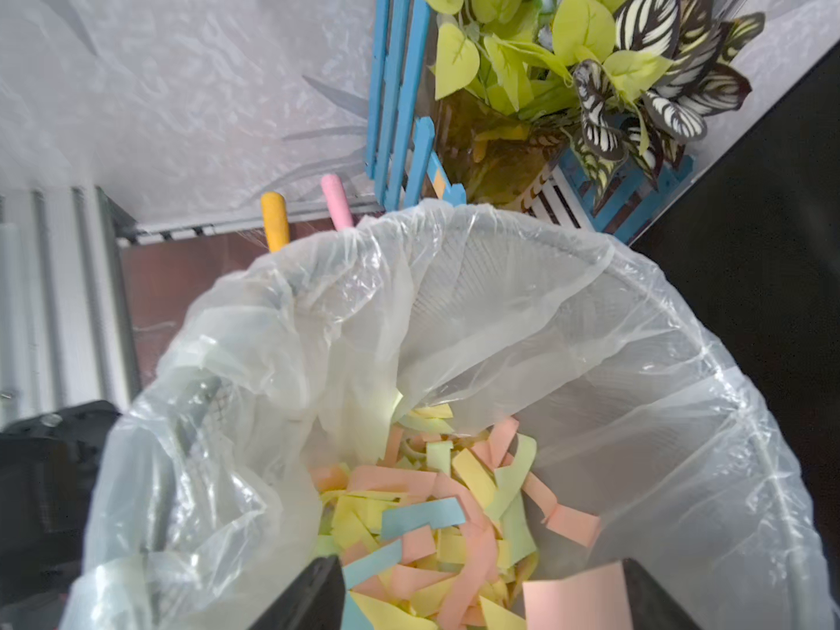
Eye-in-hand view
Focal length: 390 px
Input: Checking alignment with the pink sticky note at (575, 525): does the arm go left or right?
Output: The answer is right.
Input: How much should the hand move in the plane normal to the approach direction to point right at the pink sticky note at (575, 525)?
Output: In the gripper frame, pointing the fingers straight at the pink sticky note at (575, 525) calls for a shift of 0.072 meters to the right and 0.141 meters down.
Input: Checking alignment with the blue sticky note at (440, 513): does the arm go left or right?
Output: The answer is left.
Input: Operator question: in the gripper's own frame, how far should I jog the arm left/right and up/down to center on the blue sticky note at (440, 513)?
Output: Go 0.027 meters to the left and 0.153 meters down.
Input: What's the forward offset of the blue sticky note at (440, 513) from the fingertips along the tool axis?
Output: About 0.156 meters.
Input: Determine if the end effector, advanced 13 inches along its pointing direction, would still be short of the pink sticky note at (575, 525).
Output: no
